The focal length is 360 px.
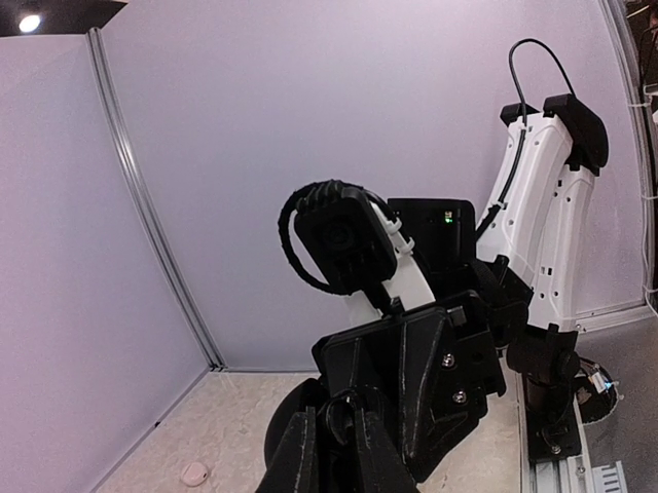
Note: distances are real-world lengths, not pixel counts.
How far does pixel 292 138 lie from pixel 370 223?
0.511 m

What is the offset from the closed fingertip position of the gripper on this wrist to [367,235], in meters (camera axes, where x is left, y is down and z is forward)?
(-0.017, -0.056, 0.080)

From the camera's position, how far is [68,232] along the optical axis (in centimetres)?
61.7

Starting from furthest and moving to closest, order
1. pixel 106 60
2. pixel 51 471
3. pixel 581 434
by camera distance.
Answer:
pixel 106 60
pixel 51 471
pixel 581 434

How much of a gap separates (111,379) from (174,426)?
0.550 ft

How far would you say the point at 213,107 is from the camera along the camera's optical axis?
666 mm

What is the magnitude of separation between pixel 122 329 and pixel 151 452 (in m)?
0.276

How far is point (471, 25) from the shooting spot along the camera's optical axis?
0.467 metres

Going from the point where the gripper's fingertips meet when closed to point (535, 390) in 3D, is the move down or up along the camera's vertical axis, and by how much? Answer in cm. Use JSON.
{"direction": "down", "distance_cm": 13.7}

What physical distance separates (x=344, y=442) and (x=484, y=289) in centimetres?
19.7

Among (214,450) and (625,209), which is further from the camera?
(214,450)

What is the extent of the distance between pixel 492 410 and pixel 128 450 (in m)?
0.721

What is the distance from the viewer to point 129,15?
650 millimetres

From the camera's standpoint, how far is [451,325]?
16.8 centimetres

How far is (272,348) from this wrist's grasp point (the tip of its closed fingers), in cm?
77.9

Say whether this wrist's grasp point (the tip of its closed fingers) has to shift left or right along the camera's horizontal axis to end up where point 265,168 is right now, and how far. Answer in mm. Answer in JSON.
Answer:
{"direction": "left", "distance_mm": 125}

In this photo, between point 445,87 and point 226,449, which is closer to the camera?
point 445,87

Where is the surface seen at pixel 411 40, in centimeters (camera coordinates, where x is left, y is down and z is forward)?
(-13.0, -33.1, 50.8)

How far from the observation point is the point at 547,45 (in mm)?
437

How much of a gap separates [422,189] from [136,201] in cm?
65.7

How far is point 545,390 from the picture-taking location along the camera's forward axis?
382 millimetres

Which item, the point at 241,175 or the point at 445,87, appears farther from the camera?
the point at 241,175

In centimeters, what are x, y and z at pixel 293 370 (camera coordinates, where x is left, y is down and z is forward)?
(8.9, 29.8, 84.6)

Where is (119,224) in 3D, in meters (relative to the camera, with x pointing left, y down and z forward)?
(0.488, -0.053, 0.745)

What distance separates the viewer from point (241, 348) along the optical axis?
87.6cm

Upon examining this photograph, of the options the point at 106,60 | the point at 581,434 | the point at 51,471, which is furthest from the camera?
the point at 106,60

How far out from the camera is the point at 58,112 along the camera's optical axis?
61.0 cm
